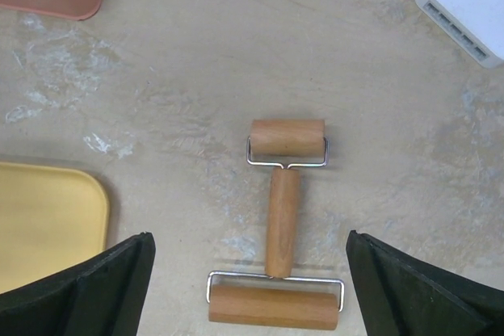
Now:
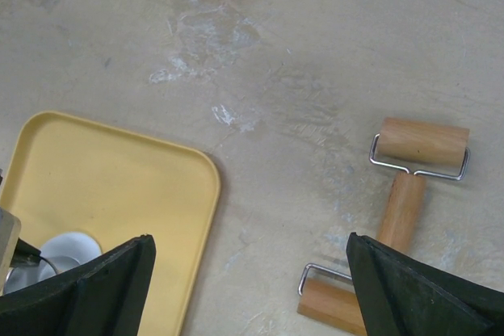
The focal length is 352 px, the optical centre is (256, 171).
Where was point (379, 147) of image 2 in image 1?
[253, 149]
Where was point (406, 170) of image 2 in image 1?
[280, 165]
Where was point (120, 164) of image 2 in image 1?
out of view
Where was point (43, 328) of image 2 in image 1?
on the gripper
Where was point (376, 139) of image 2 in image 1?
[249, 142]
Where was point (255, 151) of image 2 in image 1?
[138, 174]
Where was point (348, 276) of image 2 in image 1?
[250, 273]
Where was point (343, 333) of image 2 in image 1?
[257, 326]
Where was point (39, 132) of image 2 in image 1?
out of view
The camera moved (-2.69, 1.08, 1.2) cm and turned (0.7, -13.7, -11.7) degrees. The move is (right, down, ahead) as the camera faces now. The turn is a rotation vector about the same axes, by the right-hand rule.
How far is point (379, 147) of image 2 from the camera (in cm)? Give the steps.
In image 1: (253, 149)
Lens distortion: small
Without the rotation = (253, 149) rotated by (-0.7, 13.7, 11.7) degrees = (342, 161)
Parallax in x = 342 - 379 = -37 px
Pixels from centre = 342 - 256 = 86 px
Depth = (focal length * move right - pixels from centre * move ahead) / parallax = (352 * (-2.69) - 86 * 1.2) / (-37) = (-946.88 - 103.2) / (-37) = -1050.08 / (-37) = 28.4 cm
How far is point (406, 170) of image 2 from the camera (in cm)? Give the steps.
In image 1: (280, 165)
Lens distortion: small
Without the rotation = (280, 165) rotated by (-0.7, 13.7, 11.7) degrees = (367, 183)
Parallax in x = 367 - 406 = -39 px
Pixels from centre = 367 - 256 = 111 px
Depth = (focal length * move right - pixels from centre * move ahead) / parallax = (352 * (-2.69) - 111 * 1.2) / (-39) = (-946.88 - 133.2) / (-39) = -1080.08 / (-39) = 27.7 cm
